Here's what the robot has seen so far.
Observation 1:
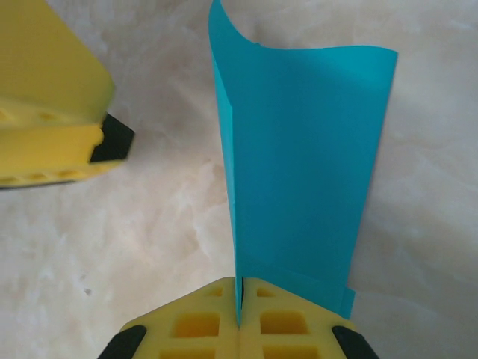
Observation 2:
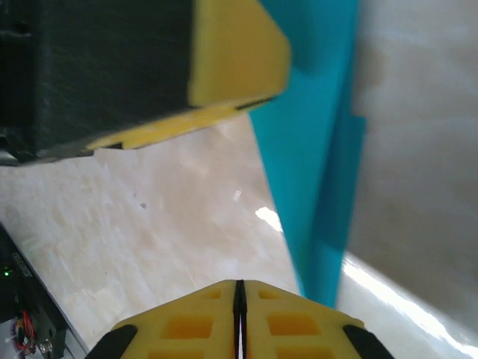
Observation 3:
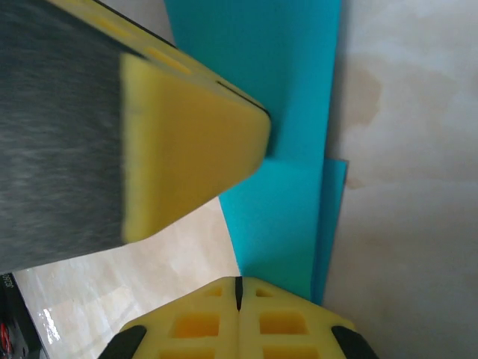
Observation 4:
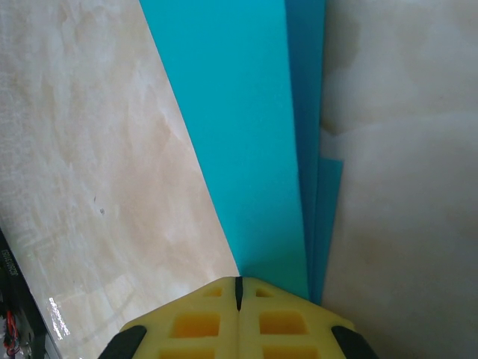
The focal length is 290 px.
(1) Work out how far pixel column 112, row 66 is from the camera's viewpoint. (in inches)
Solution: 5.2
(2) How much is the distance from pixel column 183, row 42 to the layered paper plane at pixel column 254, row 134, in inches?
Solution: 1.1
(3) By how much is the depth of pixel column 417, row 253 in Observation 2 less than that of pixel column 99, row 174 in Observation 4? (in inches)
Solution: 2.4
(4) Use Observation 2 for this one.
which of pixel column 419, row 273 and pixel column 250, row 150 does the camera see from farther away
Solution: pixel column 250, row 150
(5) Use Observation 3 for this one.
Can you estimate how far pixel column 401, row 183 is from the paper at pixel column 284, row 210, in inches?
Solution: 1.1
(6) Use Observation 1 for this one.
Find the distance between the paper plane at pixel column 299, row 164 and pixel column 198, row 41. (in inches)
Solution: 4.5
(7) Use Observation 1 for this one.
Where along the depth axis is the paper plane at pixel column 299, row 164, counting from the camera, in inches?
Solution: 4.9
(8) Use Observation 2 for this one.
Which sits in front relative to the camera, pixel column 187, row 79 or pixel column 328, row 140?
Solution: pixel column 187, row 79
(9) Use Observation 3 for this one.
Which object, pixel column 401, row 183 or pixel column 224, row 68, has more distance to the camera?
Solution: pixel column 224, row 68
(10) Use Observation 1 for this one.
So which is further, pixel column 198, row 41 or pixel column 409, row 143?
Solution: pixel column 198, row 41
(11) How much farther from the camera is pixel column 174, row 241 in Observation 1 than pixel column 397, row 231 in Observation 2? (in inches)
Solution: 2.0
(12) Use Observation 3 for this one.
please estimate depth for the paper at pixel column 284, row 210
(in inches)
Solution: 3.1
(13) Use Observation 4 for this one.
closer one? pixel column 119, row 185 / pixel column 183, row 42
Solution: pixel column 183, row 42
